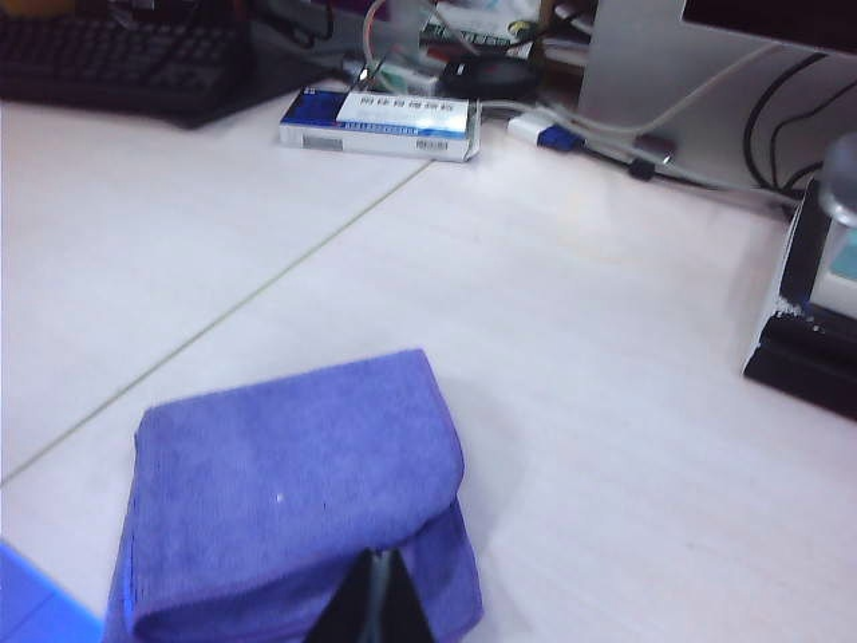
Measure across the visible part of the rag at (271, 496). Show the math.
Real size ≈ 15.5 cm
Endpoints: (130, 496), (457, 496)
Size in pixels = 457 − 130 = 327 px
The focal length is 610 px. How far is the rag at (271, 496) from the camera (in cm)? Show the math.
Depth = focal length × real size ÷ size in pixels = 610 × 15.5 ÷ 327 = 28.9 cm
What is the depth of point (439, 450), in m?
0.307
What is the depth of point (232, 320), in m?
0.424
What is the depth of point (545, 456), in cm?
35.2
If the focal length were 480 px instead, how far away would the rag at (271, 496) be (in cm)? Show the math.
Depth = focal length × real size ÷ size in pixels = 480 × 15.5 ÷ 327 = 22.8 cm
